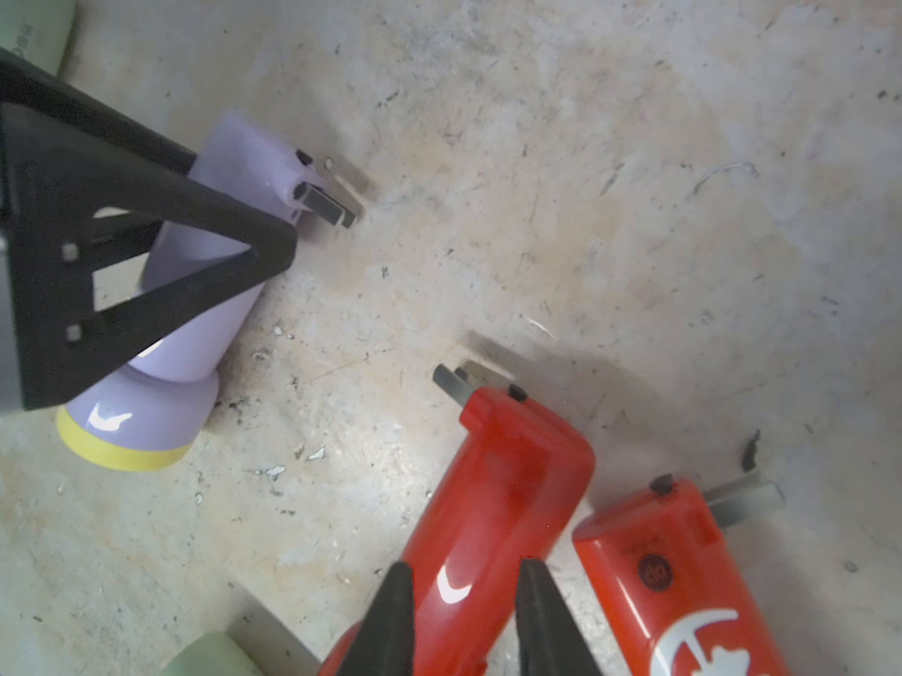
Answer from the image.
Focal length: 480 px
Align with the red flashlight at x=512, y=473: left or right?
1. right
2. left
1

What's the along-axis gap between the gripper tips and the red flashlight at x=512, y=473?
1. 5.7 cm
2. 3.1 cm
2

